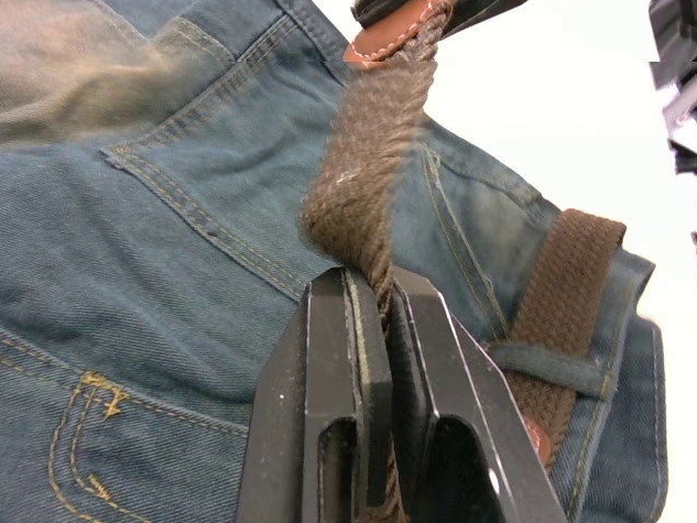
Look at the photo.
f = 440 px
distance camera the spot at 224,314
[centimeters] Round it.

Close to 18 cm.

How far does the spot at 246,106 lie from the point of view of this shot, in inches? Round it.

Roughly 10 in.

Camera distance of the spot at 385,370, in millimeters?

I'd say 63 mm.

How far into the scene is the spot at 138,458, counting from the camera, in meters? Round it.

It's roughly 0.14 m from the lens.

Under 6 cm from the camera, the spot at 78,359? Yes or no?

No.

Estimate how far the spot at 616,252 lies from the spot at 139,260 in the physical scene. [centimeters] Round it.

The distance is about 21 cm.

